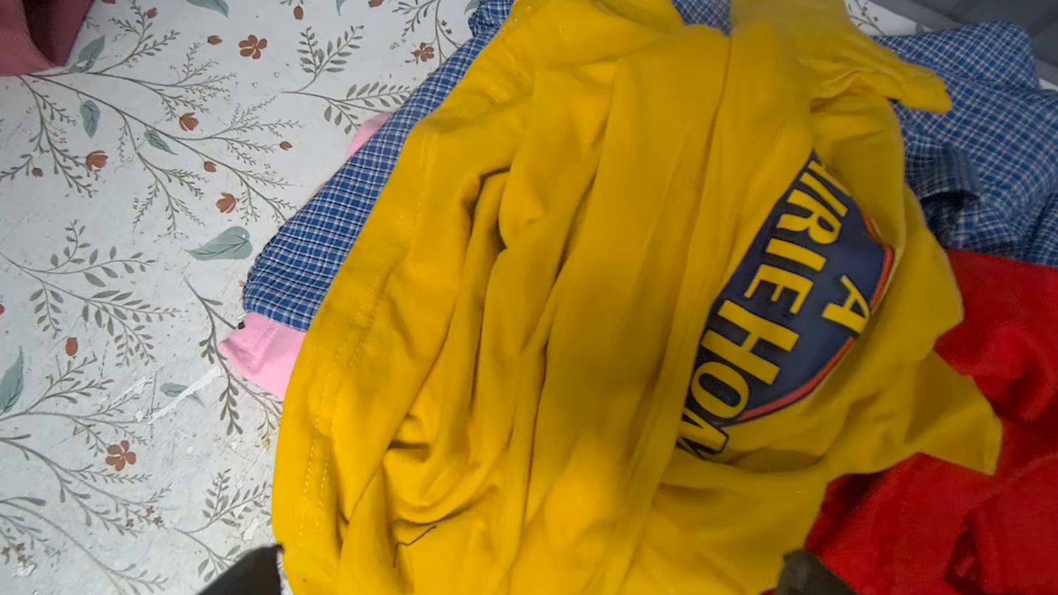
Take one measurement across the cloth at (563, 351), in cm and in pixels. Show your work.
Actual size ≈ 31.9 cm
Edge pixels: (276, 530), (899, 142)
Size in pixels = √((899 − 276)² + (530 − 142)²) = 734 px
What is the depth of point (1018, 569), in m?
0.22
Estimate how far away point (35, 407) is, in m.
0.26
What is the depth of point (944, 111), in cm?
28.1
